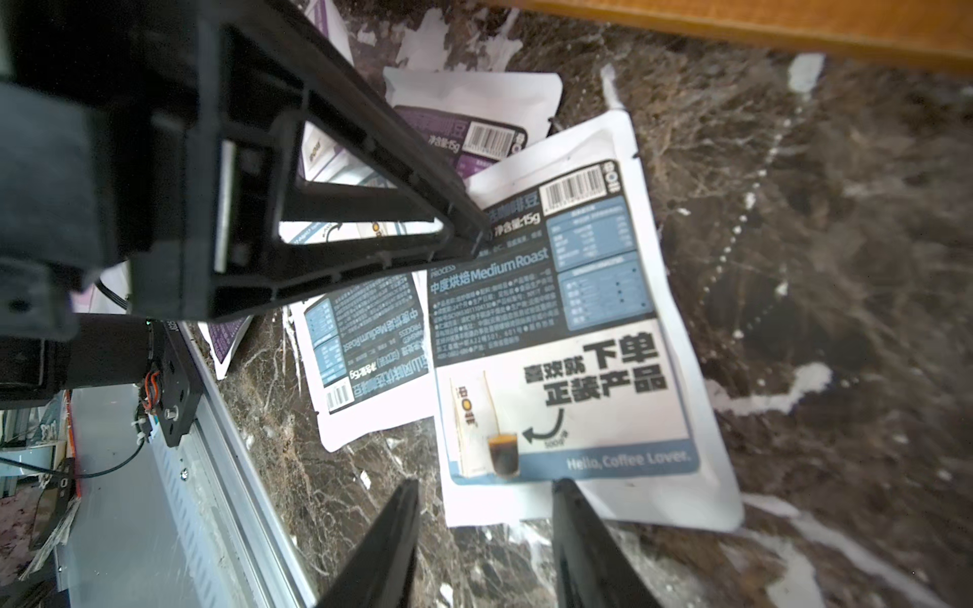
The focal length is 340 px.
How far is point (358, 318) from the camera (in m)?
0.17
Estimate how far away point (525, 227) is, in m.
0.13
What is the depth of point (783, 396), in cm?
9.4
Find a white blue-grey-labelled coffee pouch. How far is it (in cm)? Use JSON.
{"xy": [568, 342], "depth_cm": 11.8}
